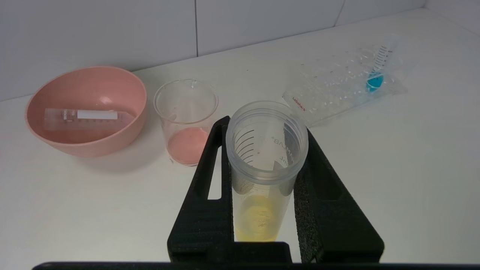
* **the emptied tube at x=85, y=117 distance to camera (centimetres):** 33.4
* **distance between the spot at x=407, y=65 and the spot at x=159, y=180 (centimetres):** 61.0
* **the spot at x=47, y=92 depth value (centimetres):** 33.9
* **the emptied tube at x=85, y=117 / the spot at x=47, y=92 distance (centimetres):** 6.9
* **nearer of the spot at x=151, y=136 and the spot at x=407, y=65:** spot at x=151, y=136
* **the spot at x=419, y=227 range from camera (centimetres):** 34.1
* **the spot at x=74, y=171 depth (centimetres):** 35.2
